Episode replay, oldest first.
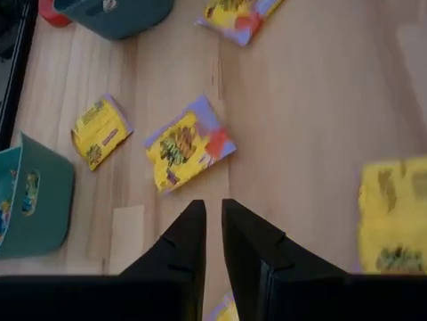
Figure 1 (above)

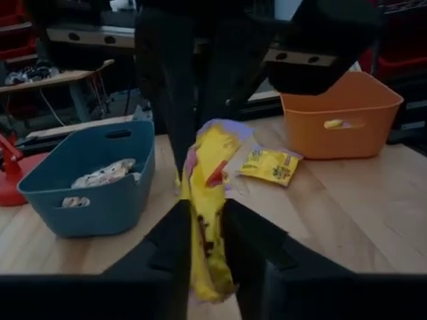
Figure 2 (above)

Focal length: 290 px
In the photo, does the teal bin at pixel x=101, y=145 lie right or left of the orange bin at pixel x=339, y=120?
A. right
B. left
B. left
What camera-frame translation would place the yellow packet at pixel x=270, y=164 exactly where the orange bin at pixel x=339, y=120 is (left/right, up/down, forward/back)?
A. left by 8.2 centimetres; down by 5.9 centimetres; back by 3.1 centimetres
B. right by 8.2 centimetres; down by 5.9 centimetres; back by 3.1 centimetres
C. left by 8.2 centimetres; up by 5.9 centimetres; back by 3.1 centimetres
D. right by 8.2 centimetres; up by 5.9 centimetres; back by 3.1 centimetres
D. right by 8.2 centimetres; up by 5.9 centimetres; back by 3.1 centimetres
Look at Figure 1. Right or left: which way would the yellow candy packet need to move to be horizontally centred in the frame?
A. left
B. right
B. right
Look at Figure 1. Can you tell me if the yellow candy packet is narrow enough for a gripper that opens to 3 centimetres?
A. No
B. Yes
A. No
